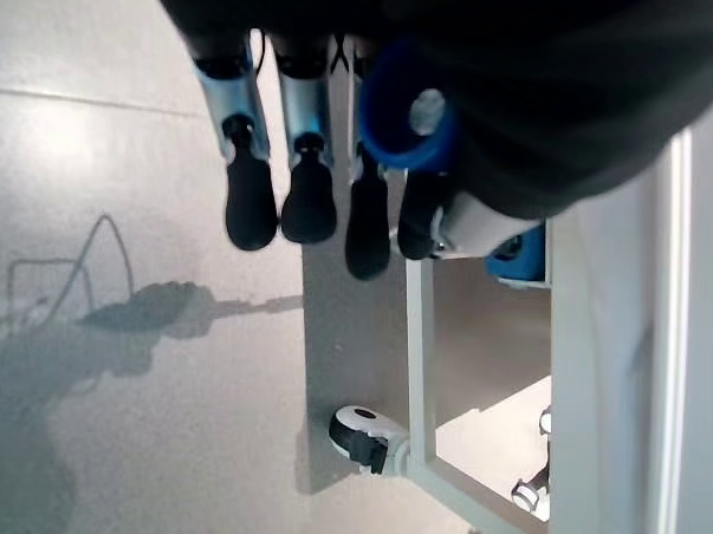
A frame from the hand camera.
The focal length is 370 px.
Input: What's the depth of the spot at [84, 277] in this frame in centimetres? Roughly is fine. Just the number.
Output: 47
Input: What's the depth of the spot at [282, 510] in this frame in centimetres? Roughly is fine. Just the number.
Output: 59
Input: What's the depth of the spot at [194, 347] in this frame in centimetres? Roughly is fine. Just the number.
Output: 53
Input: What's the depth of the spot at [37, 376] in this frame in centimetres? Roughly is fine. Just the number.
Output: 44
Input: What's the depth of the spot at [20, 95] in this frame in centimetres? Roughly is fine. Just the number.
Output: 45
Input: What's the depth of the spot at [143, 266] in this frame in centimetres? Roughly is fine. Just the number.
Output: 51
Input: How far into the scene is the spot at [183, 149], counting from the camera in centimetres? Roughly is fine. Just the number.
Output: 54
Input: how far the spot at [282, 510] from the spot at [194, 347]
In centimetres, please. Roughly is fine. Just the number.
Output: 31
